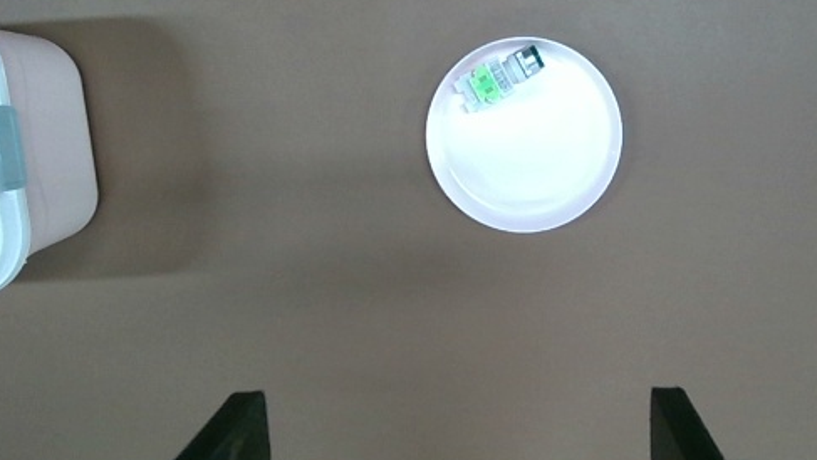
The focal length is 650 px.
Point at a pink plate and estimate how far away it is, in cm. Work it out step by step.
Pixel: (532, 172)
Edges: (426, 135), (623, 135)
Span in the image = 623 - 426 = 197 px
Actual span ≈ 18.6 cm
Distance = focal length * actual span / span in the image = 650 * 18.6 / 197 = 61.4 cm
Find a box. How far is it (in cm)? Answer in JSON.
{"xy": [29, 165], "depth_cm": 53.0}
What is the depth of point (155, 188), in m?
0.647
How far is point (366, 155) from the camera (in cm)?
63.7
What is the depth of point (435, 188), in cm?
63.9
